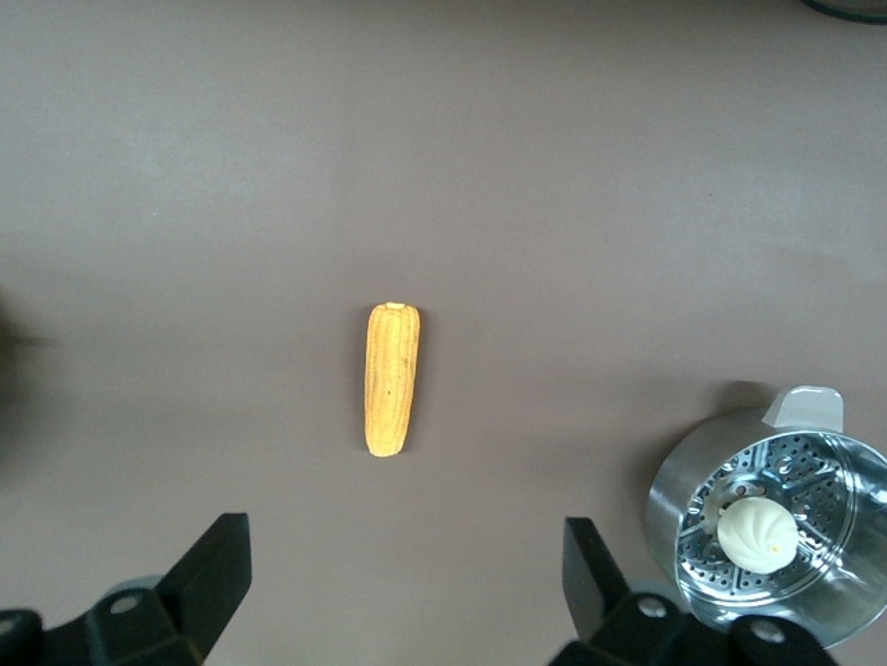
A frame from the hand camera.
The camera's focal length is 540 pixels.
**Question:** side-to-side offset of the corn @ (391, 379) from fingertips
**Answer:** Left 4.0 cm

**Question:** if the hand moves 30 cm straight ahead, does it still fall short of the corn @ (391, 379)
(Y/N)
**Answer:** Y

